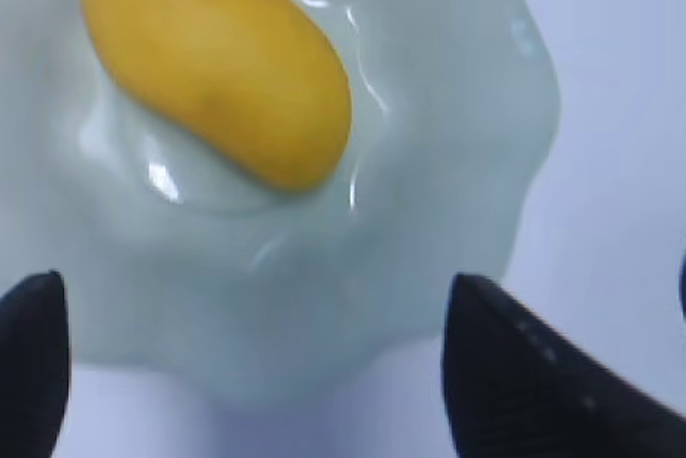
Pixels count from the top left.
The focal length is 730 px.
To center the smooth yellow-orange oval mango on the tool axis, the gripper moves 0.018 meters left and 0.016 meters up.
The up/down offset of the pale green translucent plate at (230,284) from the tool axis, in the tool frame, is 0.074 meters down.
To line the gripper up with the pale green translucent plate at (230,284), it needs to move 0.006 meters left.
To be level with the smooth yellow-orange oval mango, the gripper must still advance 0.133 meters.
